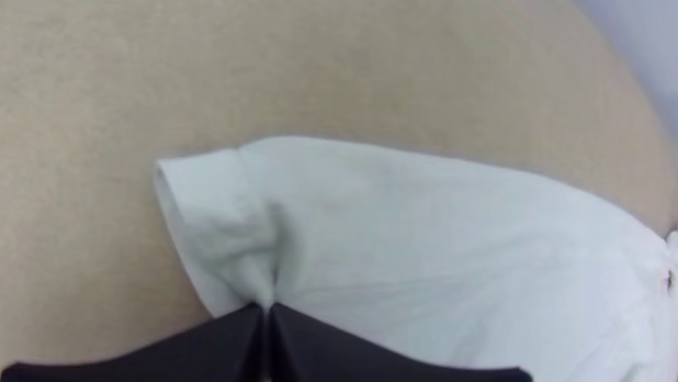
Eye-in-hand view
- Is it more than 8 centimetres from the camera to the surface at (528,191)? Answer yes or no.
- Yes
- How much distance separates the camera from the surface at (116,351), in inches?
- Estimated at 3.6 inches.
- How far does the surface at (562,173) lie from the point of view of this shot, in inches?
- It's roughly 7.8 inches from the lens.
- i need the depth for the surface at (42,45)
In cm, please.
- Maybe 9.1 centimetres.
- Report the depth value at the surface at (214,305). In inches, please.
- It's about 4.2 inches away.
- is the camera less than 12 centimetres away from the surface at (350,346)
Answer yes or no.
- Yes
